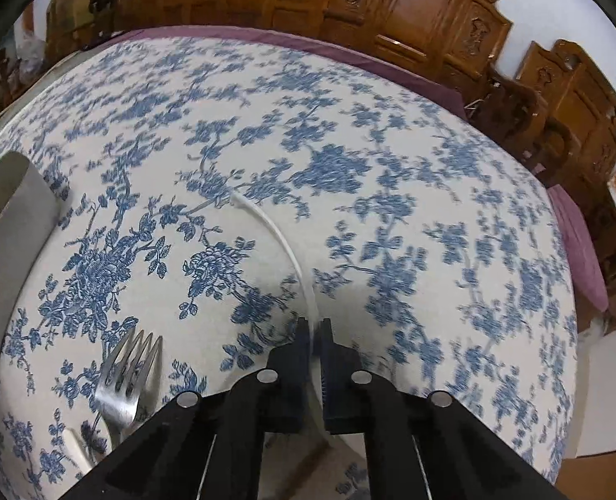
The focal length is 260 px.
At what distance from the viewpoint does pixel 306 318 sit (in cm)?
13.8

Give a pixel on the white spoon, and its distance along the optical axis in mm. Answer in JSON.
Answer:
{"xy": [292, 257], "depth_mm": 154}

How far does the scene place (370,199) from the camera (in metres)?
0.190

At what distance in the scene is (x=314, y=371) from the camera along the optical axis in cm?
12.1

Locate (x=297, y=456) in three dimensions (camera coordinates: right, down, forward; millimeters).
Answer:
(-6, 105, 99)

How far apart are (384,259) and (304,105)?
7.38 inches

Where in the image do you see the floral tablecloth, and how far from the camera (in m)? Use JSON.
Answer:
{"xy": [398, 149], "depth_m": 0.235}

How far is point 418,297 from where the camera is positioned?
156 millimetres

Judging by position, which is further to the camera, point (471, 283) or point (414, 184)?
point (414, 184)

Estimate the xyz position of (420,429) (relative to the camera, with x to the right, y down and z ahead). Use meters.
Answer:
(0.035, 0.056, 0.060)

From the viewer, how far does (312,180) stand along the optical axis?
0.617 ft

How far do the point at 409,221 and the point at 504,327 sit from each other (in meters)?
0.122

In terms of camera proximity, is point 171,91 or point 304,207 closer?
point 304,207

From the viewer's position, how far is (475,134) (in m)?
0.324

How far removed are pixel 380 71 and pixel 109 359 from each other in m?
0.913

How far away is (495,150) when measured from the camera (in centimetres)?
31.8

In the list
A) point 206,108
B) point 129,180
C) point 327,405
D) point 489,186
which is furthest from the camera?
point 489,186

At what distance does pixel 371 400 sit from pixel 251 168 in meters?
0.171

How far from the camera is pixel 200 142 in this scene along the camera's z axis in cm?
19.1
